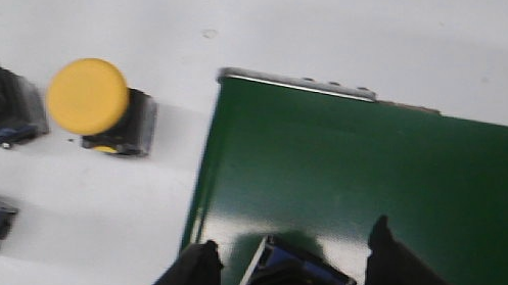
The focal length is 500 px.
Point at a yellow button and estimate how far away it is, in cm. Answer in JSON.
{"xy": [89, 92], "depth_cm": 24.2}
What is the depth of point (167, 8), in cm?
32.9
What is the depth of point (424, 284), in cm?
10.0
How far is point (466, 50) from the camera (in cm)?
32.6
